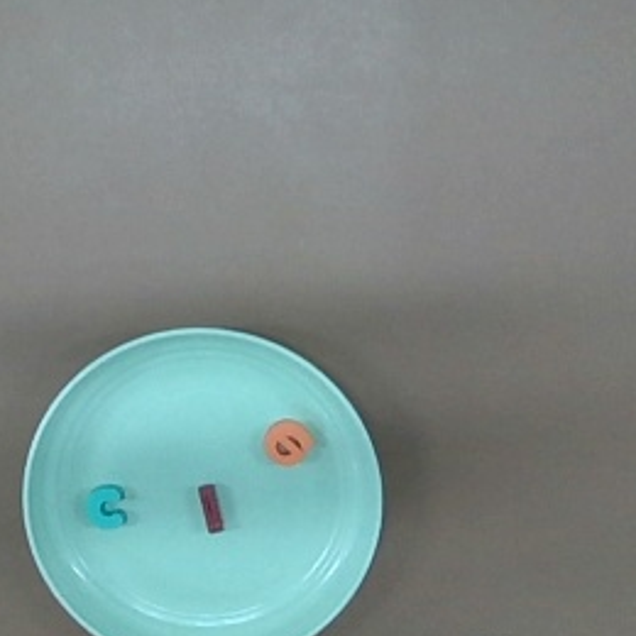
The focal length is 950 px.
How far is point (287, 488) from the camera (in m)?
0.538
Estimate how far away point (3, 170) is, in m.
0.520
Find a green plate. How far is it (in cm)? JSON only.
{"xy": [165, 417], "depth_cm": 53.4}
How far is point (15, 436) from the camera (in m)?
0.542
